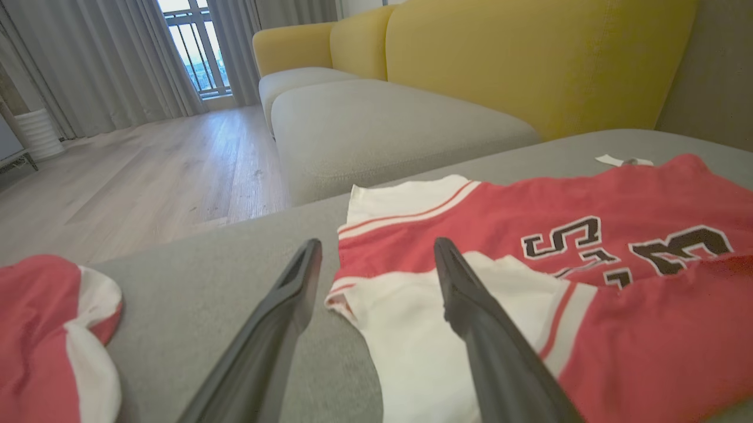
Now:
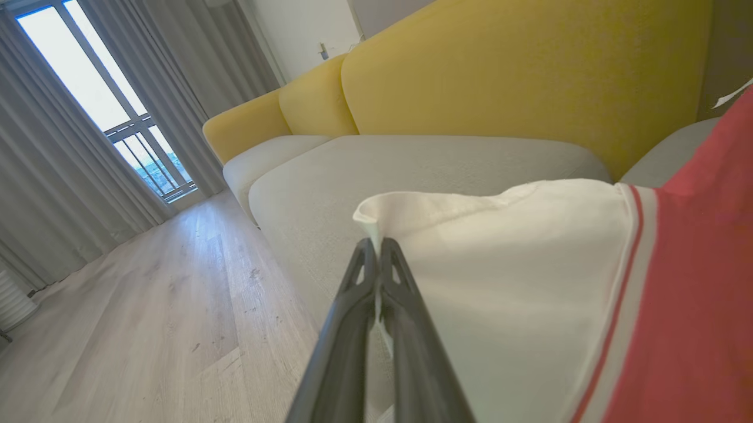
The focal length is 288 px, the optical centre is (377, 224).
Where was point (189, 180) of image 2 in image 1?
[227, 84]
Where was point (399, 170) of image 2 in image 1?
[392, 106]
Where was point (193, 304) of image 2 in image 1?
[200, 181]
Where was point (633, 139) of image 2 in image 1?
[573, 132]
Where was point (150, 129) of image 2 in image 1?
[206, 24]
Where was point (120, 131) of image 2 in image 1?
[178, 17]
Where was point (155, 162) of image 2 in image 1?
[202, 58]
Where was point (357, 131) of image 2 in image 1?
[386, 78]
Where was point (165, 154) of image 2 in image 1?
[213, 53]
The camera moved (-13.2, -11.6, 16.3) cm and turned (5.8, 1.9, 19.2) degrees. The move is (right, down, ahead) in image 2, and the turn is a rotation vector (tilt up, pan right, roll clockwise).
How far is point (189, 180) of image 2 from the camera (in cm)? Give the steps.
Match in image 1: (227, 84)
Lens distortion: small
With the camera's turn undone = (227, 84) rotated by (-5.8, -1.9, -19.2) degrees = (187, 172)
Disparity in y = 172 - 180 = -8 px, too small to triangulate
Depth ~ 297.8 cm
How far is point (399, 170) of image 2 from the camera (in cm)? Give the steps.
Match in image 1: (392, 106)
Lens distortion: small
With the camera's turn undone = (392, 106) rotated by (-5.8, -1.9, -19.2) degrees = (349, 141)
Disparity in x = 349 - 399 = -50 px
Pixels from centre = 349 - 377 = -28 px
Depth = (focal length * move right - pixels from centre * move ahead) / disparity = (288 * (-13.2) - (-28) * 16.3) / (-50) = (-3801.6 - (-456.4)) / (-50) = -3345.2 / (-50) = 66.9 cm
